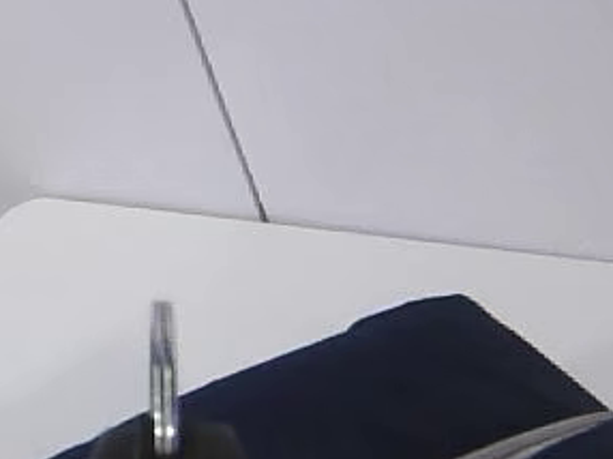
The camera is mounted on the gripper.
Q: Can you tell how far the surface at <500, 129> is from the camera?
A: 58.9 centimeters.
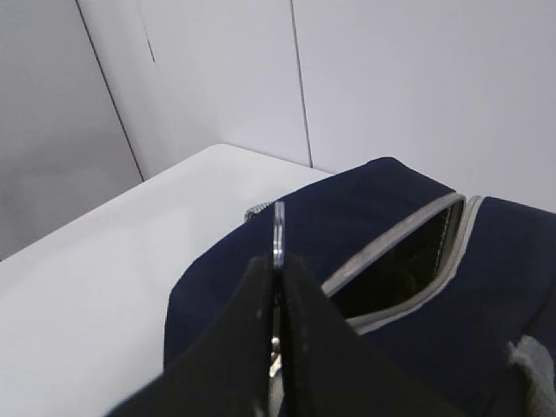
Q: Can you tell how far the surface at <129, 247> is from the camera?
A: 61.9 centimeters.
